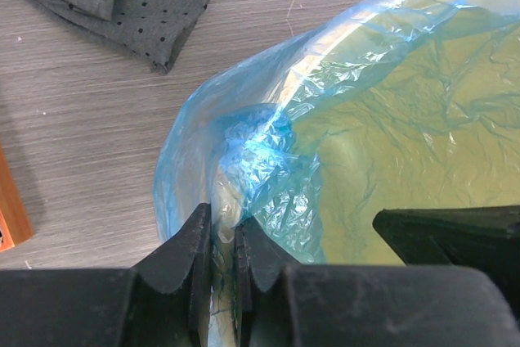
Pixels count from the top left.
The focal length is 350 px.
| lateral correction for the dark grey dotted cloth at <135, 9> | left |
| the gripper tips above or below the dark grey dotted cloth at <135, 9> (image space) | below |
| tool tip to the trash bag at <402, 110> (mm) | 193 |
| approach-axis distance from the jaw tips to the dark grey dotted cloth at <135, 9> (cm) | 24 |
